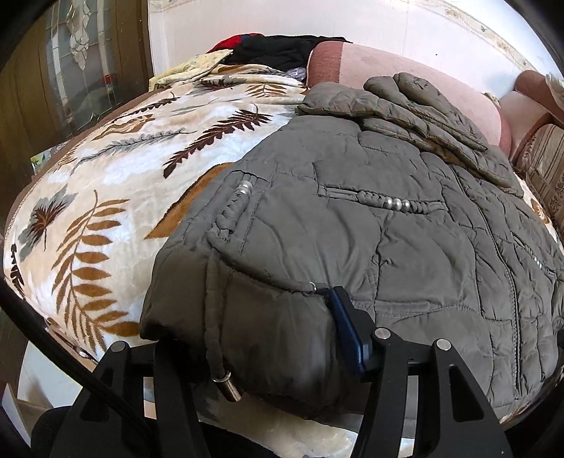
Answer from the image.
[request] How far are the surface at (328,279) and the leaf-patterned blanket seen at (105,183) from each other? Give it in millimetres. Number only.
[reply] 280
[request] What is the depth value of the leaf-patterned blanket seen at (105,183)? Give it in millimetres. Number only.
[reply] 204
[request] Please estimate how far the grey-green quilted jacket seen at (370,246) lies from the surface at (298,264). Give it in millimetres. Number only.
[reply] 55
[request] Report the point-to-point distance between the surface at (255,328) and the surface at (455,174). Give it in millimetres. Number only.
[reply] 324
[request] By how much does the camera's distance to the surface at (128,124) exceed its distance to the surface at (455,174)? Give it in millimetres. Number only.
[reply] 126
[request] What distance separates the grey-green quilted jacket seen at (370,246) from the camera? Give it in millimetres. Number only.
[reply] 137
